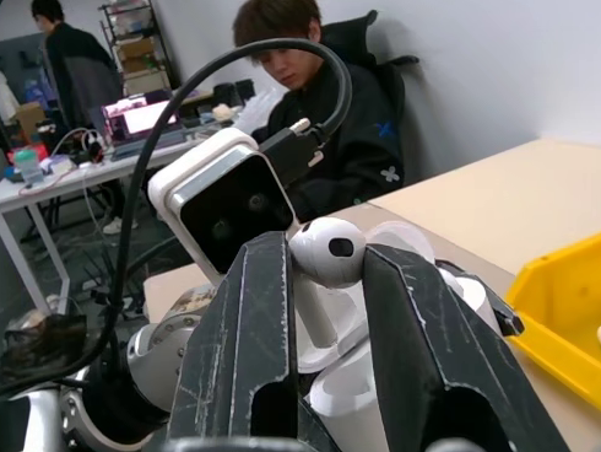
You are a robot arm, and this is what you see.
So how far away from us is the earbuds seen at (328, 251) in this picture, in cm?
9.6

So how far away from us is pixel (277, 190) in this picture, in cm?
19.8

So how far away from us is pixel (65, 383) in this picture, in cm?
30.2

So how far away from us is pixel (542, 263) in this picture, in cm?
41.1

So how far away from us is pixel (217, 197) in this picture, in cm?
18.6

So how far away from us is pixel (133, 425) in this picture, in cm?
29.1

